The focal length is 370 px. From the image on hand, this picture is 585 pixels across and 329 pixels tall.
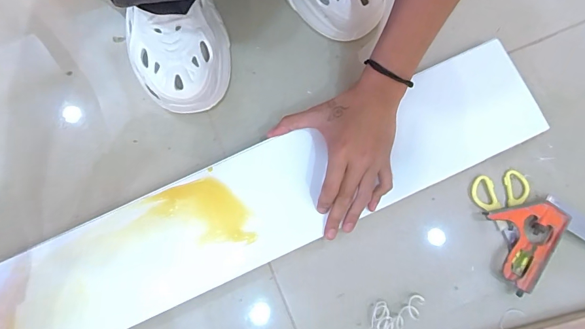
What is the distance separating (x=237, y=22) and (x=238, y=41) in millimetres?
27

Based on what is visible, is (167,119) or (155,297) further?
(167,119)

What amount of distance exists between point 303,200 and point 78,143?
28.1 centimetres

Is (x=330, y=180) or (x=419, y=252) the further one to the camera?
(x=419, y=252)

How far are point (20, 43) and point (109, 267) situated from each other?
0.316 meters

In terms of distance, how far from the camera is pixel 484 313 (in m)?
0.392

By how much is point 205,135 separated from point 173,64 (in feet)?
0.290

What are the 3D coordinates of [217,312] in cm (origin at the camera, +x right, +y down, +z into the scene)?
(-8.4, 16.6, 41.8)

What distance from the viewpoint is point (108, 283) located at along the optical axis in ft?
1.356

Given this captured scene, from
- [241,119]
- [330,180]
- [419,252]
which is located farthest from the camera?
[241,119]

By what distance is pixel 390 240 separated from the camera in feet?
1.367

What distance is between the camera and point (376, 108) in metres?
0.383

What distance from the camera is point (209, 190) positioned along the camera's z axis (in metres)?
0.420

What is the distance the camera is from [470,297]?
0.396 m

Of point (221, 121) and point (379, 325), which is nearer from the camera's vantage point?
point (379, 325)

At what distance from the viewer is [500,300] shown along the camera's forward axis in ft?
1.296

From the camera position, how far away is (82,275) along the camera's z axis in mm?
417

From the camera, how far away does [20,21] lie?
502mm

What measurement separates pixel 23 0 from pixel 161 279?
1.347 ft

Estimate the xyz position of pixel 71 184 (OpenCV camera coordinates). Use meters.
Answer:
(-0.262, 0.024, 0.454)

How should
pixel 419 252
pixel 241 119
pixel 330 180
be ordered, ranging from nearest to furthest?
pixel 330 180, pixel 419 252, pixel 241 119

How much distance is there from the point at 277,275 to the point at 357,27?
30.5 centimetres

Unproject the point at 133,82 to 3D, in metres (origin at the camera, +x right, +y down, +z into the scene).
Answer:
(-0.198, -0.102, 0.476)
